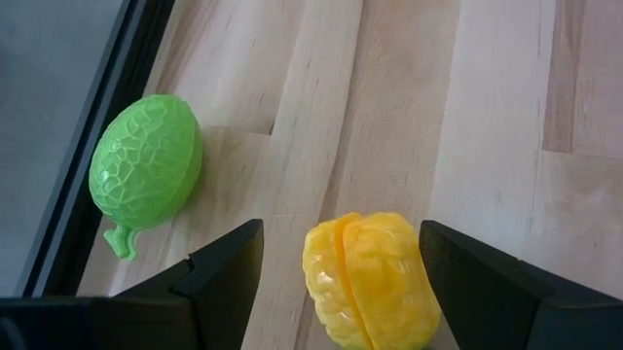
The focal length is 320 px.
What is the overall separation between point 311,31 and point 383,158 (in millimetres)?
89

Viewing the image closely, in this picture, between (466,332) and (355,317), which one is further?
(355,317)

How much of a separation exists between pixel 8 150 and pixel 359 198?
126.3 centimetres

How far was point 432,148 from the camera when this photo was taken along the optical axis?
6.09 inches

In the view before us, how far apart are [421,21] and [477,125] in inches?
2.59

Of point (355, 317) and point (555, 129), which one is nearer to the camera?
point (355, 317)

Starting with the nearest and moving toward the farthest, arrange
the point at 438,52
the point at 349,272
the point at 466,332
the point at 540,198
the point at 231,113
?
the point at 466,332 < the point at 349,272 < the point at 540,198 < the point at 438,52 < the point at 231,113

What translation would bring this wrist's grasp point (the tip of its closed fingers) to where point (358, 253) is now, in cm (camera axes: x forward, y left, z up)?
(0.3, -0.6, -0.8)

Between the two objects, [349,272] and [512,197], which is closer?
[349,272]

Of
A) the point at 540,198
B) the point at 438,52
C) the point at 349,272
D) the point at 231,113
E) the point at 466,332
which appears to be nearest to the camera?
the point at 466,332

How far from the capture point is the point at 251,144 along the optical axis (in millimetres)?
179

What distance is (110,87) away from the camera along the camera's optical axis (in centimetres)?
18.9

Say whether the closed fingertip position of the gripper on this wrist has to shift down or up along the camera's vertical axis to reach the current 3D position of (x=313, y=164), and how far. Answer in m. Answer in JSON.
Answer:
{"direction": "up", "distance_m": 0.026}

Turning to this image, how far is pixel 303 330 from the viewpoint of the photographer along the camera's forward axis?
0.494 ft

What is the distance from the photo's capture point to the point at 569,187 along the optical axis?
137 mm

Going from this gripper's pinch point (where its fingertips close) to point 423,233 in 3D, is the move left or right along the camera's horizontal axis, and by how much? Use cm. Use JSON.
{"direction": "right", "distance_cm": 2.6}

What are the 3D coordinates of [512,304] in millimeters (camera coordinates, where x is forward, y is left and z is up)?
(64, -41, -26)

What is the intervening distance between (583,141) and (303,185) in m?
0.13

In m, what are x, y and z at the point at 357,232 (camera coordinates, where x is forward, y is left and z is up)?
(0.117, -0.016, -0.021)

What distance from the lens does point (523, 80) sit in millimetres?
152

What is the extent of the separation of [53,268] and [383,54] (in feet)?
0.70

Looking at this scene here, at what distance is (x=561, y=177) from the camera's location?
0.455 ft

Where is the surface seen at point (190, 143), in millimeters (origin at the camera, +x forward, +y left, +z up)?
(154, 61, 17)

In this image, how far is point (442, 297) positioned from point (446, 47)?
5.15 inches

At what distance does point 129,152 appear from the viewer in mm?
139

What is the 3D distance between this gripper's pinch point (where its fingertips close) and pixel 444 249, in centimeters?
3.4

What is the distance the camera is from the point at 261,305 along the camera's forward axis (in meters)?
0.16
